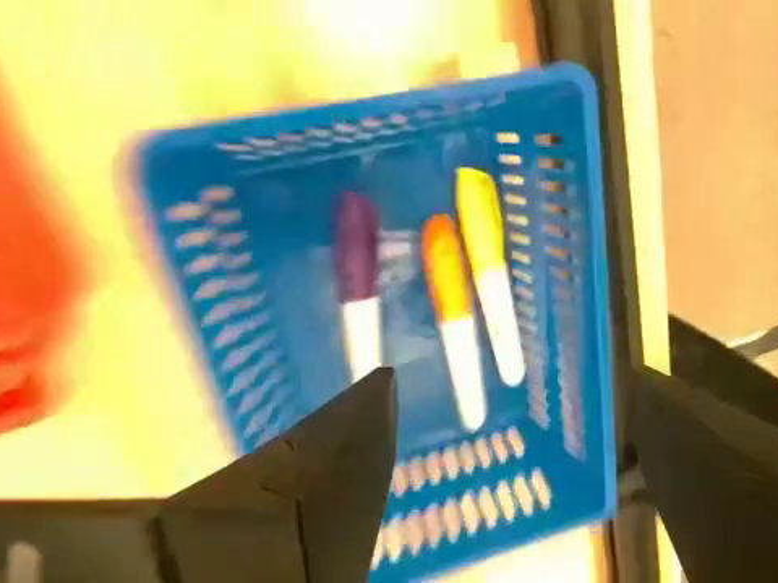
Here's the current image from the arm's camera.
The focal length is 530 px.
Operator: In this wrist-camera shot, is the orange-capped marker located at (444, 256) to the right or the left of the blue basket located at (250, 177)? Format: JSON
Robot: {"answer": "right"}
Operator: Is the purple-capped marker located at (357, 212) found to the left or right of the yellow-capped marker located at (477, 187) in this wrist-cam image? Format: JSON
Robot: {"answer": "left"}
Operator: Considering only down and up in the image, which one backs the gripper off from the blue basket located at (250, 177)? Format: JSON
Robot: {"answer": "down"}
